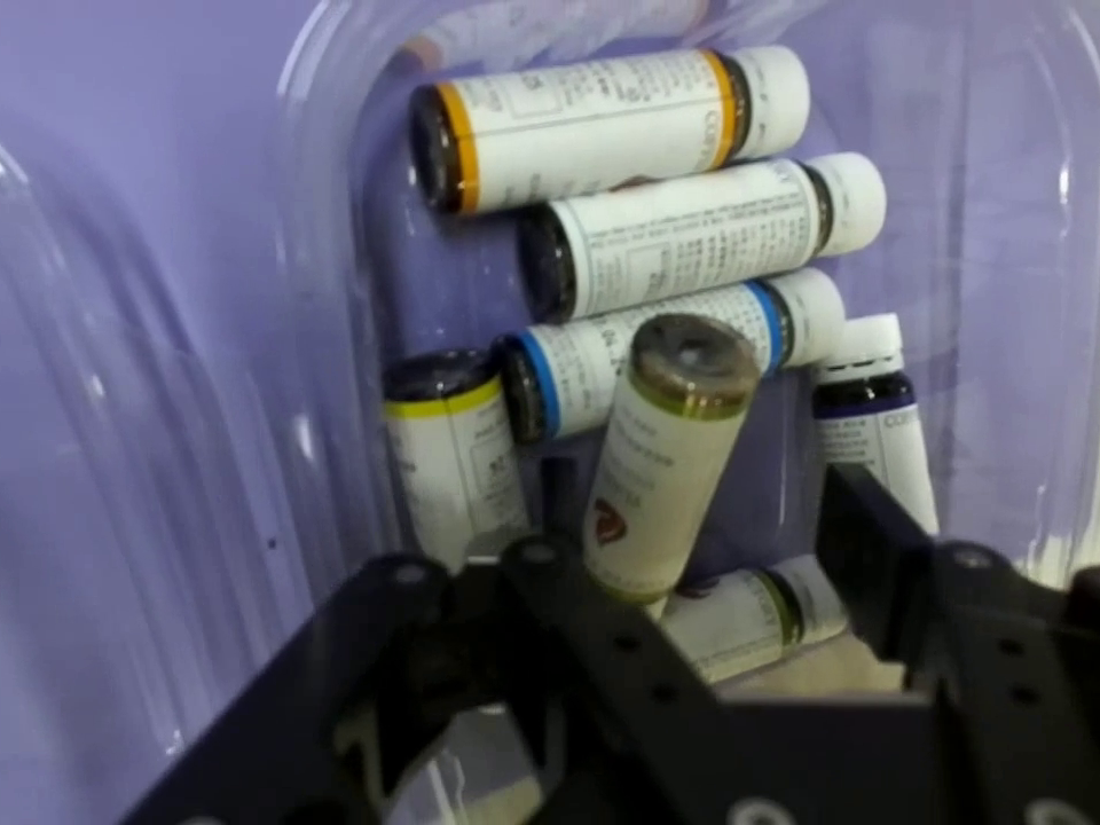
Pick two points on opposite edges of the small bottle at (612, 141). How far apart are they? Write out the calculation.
Physical size: about 2.3 cm
Opposite edges: (602, 61), (619, 186)
Apparent size = sqrt((619 - 602)^2 + (186 - 61)^2) = 126 px
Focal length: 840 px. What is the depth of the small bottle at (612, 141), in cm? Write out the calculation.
Depth = focal length * physical size / apparent size = 840 * 2.3 / 126 = 15.3 cm
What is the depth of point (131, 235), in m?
0.155
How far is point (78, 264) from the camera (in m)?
0.153
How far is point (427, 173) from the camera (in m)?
0.161
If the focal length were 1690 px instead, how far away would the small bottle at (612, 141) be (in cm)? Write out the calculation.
Depth = focal length * physical size / apparent size = 1690 * 2.3 / 126 = 30.8 cm
